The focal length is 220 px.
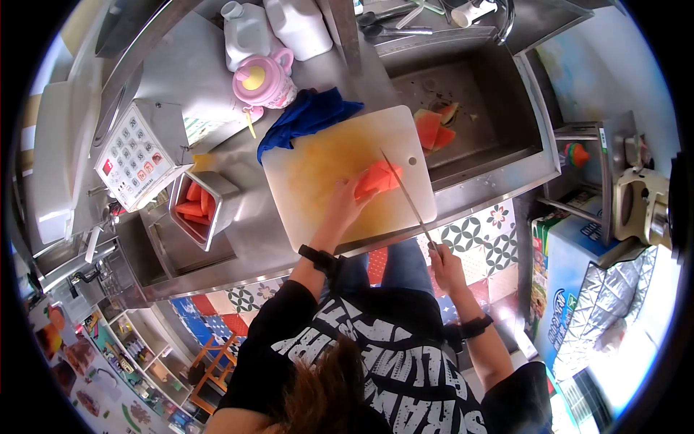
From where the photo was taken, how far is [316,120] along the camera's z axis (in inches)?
18.70

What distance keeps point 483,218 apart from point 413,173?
3.776 feet

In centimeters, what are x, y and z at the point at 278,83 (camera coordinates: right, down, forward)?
(-13.0, -22.7, 34.3)

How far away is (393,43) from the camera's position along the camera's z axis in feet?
1.561

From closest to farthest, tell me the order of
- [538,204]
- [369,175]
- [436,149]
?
[369,175] < [436,149] < [538,204]

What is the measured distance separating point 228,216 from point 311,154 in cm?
27.9

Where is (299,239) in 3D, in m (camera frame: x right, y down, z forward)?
(-0.131, 0.080, 0.563)

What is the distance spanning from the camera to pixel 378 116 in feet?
1.551

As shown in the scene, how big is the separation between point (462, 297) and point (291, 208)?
17.48 inches

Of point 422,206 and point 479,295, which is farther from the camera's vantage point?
point 479,295

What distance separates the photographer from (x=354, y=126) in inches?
19.00

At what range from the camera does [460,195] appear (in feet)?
1.658

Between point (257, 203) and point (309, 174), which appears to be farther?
point (257, 203)

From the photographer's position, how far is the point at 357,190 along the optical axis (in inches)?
17.76

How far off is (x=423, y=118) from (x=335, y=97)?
367 mm

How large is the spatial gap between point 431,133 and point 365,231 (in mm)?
445

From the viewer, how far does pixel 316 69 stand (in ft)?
1.660

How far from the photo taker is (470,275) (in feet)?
4.833

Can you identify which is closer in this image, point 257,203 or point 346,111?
point 346,111

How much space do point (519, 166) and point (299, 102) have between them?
60.3 cm

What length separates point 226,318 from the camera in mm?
1877

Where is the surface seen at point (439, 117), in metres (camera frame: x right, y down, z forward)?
(0.317, -0.324, 0.696)

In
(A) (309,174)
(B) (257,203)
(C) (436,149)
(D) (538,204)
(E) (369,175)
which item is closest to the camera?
(E) (369,175)
